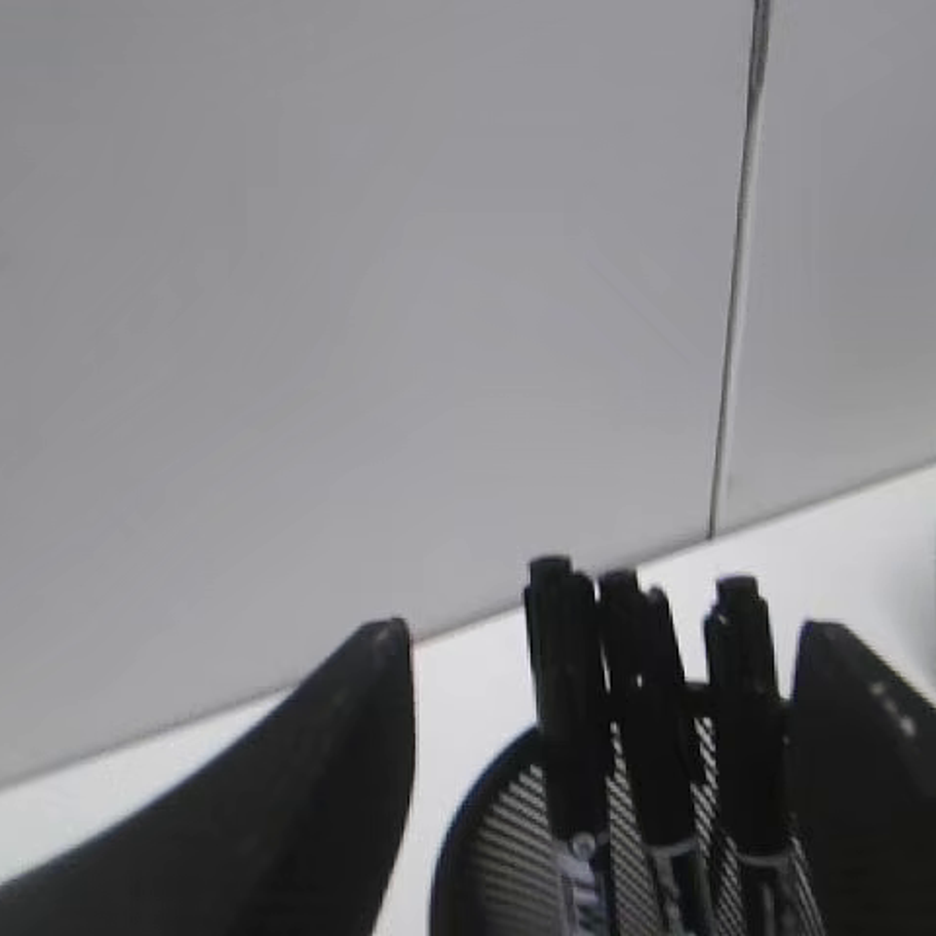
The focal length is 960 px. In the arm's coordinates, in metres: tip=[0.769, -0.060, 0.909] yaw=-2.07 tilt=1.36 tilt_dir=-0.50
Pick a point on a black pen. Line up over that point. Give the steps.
Black pen: at (576, 790)
Where the gripper would land: (585, 931)
Offset right in the image ≈ -0.002 m
Offset up in the image ≈ 0.016 m
Image right, in the arm's axes = (cos(yaw), sin(yaw)) = (cos(-2.07), sin(-2.07)) = (-0.479, -0.878)
Image up, in the arm's axes = (-sin(yaw), cos(yaw)) = (0.878, -0.479)
Move = offset right · image right + offset up · image up = -0.002 · (-0.479, -0.878) + 0.016 · (0.878, -0.479) = (0.015, -0.006) m
Goal = tip + move = (0.769, -0.060) + (0.015, -0.006) = (0.784, -0.066) m
Distance to move = √(0.015² + (-0.006)²) = 0.016 m
Lined up before moving (within 0.02 m)? 0.016 < 0.02, so yes
